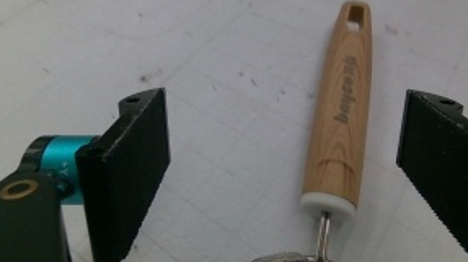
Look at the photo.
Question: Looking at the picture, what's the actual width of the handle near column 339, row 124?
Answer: approx. 22 millimetres

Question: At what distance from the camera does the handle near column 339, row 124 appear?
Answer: approx. 147 millimetres

